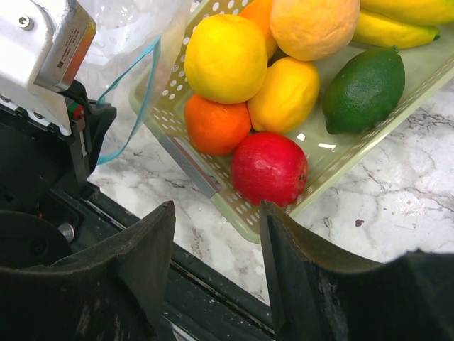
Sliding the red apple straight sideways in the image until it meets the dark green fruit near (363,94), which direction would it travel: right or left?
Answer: Right.
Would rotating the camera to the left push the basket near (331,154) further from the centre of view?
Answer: Yes.
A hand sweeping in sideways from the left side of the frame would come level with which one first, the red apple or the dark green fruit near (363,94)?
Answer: The red apple.
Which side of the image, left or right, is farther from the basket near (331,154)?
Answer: Left.
